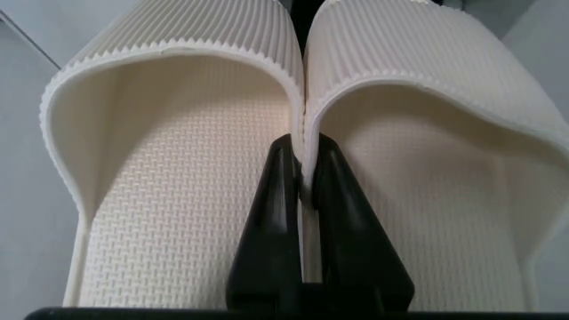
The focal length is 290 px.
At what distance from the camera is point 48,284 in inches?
26.57

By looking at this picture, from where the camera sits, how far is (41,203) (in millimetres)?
761

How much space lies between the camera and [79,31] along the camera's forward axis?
0.408 m

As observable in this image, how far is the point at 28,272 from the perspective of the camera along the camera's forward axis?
688 mm

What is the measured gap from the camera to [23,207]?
0.757 metres

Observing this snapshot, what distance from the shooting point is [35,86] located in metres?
0.917

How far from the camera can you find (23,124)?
0.873 metres

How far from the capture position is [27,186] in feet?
2.568

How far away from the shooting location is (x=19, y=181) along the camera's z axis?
78.8cm
